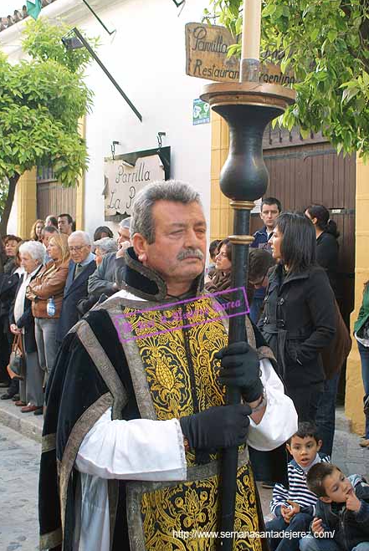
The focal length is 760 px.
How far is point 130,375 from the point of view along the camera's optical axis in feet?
7.36

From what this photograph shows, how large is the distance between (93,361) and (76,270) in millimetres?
5258

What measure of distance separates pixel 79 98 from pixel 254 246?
4855mm

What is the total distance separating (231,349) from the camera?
2077mm

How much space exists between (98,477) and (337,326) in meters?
3.04

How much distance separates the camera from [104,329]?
2.29m

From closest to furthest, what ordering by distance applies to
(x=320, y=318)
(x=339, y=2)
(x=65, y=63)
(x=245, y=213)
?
(x=245, y=213) → (x=339, y=2) → (x=320, y=318) → (x=65, y=63)

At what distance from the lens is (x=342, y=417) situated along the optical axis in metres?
6.93

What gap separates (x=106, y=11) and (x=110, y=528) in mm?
10668

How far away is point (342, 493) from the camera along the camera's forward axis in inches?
138

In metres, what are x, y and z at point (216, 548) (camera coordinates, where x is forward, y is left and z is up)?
(2.27, -0.09, -0.81)

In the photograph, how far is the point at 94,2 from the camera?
38.4 feet

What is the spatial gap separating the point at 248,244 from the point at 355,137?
6.98 ft

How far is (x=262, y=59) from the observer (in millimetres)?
4244

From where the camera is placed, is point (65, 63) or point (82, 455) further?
point (65, 63)

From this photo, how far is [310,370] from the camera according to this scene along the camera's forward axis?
481 cm

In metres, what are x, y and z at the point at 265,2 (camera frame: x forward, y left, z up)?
(3.84, -0.41, 1.38)

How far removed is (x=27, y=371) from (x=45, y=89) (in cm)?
429

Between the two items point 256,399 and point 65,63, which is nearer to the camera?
point 256,399

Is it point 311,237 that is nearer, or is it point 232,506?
point 232,506

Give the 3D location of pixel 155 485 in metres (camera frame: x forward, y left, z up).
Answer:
(2.19, 0.08, -0.60)

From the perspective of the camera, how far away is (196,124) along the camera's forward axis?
9527 mm

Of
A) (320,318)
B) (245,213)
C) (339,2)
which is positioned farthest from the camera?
(320,318)
